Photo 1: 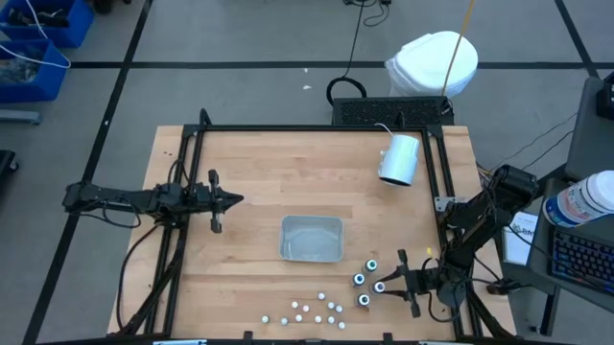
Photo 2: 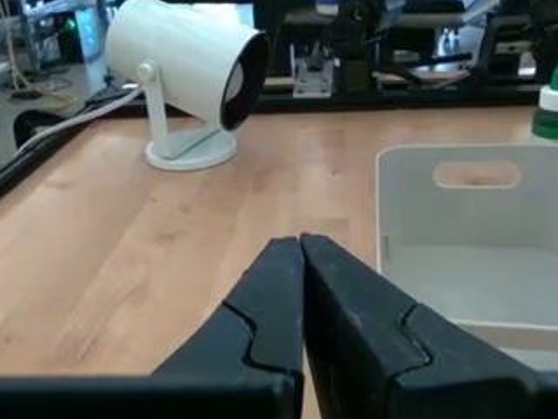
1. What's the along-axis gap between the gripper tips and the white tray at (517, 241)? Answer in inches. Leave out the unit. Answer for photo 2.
10.2
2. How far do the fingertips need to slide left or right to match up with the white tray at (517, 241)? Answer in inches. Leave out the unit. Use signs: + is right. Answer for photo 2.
+7.3
